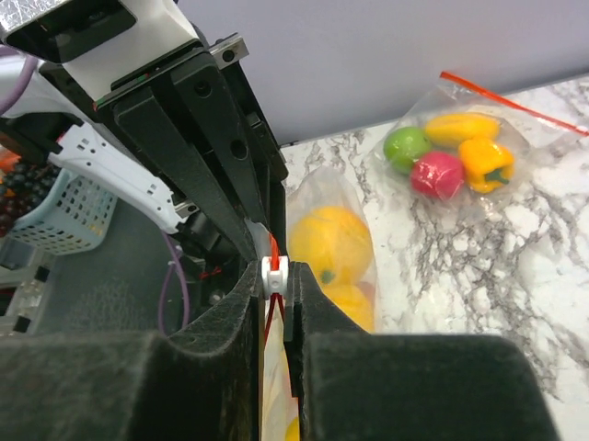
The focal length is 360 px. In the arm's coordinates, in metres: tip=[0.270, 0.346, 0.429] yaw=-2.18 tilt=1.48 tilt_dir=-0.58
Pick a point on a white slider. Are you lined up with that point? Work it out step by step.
White slider: pixel (274, 268)
Spot straight below the gripper: (382, 401)
Error right in the picture ≈ 0.003 m
Error up in the picture ≈ -0.008 m (measured in the arm's xy plane; from this camera angle, the point appears above the landing spot)
Picture right, in the arm's axes = (cos(yaw), sin(yaw)) = (cos(-2.18), sin(-2.18)) = (-0.572, -0.820)
Picture up, in the arm's axes = (-sin(yaw), cos(yaw)) = (0.820, -0.572)
Move = error right × picture right + error up × picture up = 0.003 × (-0.572, -0.820) + (-0.008) × (0.820, -0.572) = (-0.008, 0.002) m
New position = tip + move = (0.270, 0.346) + (-0.008, 0.002) = (0.262, 0.348) m
Length of the move = √((-0.008)² + 0.002²) = 0.008 m
Lined up (within 0.02 m)? 0.008 < 0.02, so yes
